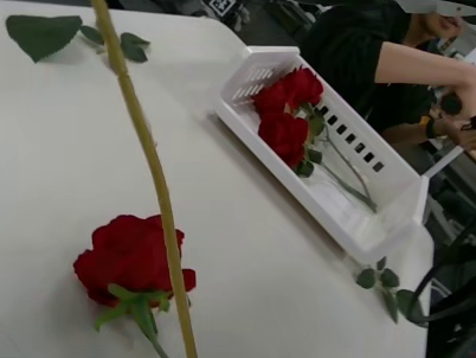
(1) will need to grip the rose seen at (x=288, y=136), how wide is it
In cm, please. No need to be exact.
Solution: It's about 7cm across.
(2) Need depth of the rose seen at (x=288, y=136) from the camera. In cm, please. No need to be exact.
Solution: Roughly 72cm.
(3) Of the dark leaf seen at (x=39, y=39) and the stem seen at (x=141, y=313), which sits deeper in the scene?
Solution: The dark leaf is the more distant one.
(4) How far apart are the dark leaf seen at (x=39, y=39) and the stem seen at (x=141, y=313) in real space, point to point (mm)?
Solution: That's roughly 372mm.
